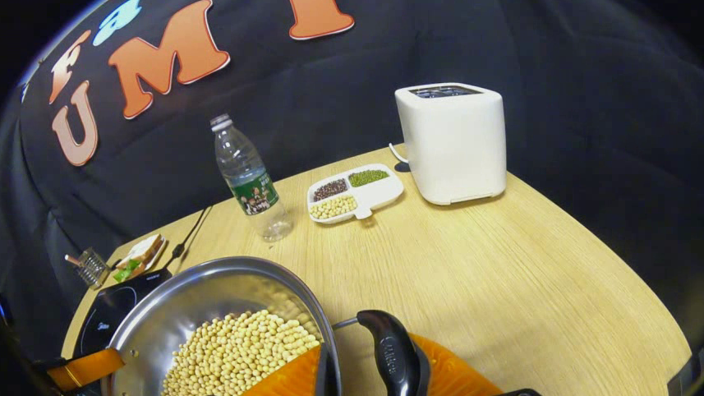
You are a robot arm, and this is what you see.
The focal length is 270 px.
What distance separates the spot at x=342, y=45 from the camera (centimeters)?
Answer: 55
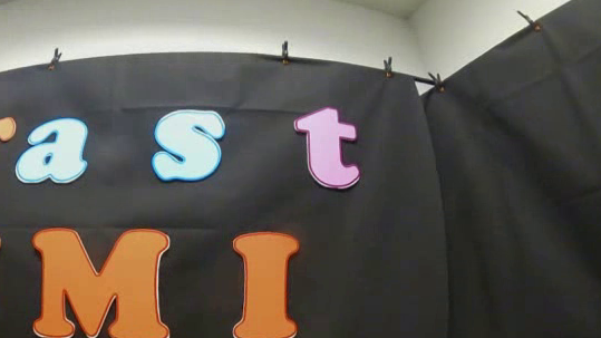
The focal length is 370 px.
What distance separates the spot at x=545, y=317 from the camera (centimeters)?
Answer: 62
